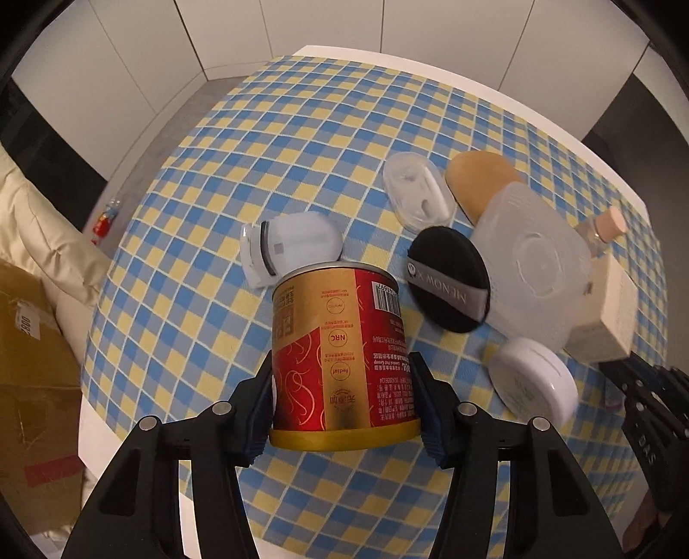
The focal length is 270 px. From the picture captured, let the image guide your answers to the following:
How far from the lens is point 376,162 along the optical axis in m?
0.169

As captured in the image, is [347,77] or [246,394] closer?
[246,394]

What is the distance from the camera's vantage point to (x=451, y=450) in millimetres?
62

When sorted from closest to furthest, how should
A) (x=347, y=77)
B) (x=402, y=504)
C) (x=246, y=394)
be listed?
(x=246, y=394) → (x=402, y=504) → (x=347, y=77)

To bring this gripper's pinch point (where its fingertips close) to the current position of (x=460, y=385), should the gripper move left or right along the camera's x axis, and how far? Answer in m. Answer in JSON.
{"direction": "right", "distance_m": 0.067}

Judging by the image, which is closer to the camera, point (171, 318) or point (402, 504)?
point (402, 504)

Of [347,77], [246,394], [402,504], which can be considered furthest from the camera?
[347,77]

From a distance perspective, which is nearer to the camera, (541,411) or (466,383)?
(541,411)

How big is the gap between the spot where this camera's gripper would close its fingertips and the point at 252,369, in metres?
0.051

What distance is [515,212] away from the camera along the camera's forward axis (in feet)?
0.381

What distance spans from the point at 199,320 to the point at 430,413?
0.444 feet

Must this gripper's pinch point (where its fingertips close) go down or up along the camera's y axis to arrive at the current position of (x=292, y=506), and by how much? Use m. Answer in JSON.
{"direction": "down", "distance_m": 0.092}

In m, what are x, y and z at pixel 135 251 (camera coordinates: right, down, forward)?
(-0.161, -0.031, 0.158)

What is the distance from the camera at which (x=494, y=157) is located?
5.98 inches

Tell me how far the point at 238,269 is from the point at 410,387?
11.7cm

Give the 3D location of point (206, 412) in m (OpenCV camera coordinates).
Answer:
(-0.045, 0.040, 0.072)

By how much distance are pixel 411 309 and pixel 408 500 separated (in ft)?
0.375

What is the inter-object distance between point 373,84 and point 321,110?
0.225 feet

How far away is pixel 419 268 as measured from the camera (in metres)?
0.125

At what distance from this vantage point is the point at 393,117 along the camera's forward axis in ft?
0.599

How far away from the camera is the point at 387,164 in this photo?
0.510 feet

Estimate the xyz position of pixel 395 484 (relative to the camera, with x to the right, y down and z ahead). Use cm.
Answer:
(3.0, 10.9, 11.7)

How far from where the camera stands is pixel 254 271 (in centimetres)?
13.6

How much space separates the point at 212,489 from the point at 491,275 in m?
0.136

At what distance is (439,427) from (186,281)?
0.161 m

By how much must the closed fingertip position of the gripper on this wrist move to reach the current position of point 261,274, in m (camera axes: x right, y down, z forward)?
(-0.042, -0.043, 0.005)

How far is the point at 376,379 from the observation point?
0.263 feet
